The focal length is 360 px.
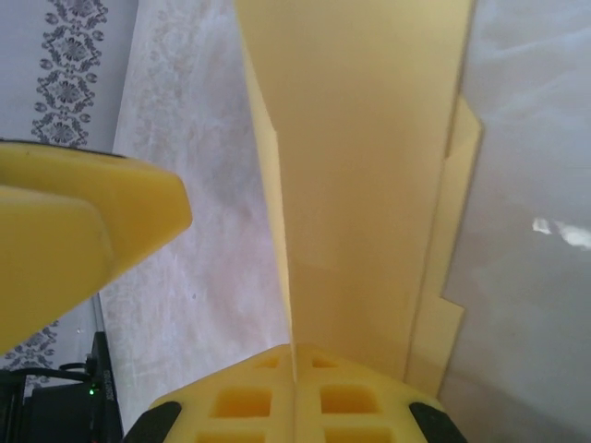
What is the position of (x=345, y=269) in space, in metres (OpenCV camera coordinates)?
(0.015, 0.013, 0.111)

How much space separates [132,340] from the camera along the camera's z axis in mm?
302

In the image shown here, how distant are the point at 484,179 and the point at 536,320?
31 millimetres

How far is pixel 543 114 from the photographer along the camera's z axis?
73 mm

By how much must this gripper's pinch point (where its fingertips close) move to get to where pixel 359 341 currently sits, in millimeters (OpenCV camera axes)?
(18, -2, 10)

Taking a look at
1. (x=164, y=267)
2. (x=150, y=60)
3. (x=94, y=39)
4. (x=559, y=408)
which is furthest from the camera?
(x=94, y=39)

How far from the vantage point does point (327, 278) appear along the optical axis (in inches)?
4.57

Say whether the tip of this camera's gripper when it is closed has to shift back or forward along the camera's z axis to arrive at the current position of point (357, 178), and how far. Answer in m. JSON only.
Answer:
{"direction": "forward", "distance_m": 0.018}

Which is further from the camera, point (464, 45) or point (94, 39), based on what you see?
point (94, 39)

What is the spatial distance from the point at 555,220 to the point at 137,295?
306mm

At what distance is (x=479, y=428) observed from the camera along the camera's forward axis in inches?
2.97

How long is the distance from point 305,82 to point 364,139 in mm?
42

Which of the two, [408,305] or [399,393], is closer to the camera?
[399,393]

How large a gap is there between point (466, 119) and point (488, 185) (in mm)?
17

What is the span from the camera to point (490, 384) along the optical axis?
7.5 centimetres

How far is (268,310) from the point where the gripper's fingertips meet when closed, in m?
0.052

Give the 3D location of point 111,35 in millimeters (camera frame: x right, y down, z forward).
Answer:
(-241, -248, 469)

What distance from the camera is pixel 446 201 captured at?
0.088 meters

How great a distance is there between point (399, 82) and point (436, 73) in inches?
0.46

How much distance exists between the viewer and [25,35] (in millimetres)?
431

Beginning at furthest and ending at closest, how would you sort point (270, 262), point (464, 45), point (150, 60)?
point (150, 60), point (270, 262), point (464, 45)

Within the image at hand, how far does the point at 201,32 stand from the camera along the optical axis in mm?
255

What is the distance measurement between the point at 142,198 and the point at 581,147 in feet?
0.314

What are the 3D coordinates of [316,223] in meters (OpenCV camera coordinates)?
(0.007, -0.001, 0.123)

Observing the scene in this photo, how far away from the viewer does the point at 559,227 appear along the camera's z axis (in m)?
0.069

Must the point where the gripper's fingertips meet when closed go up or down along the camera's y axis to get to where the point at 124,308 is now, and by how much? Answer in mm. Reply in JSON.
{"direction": "down", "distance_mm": 42}
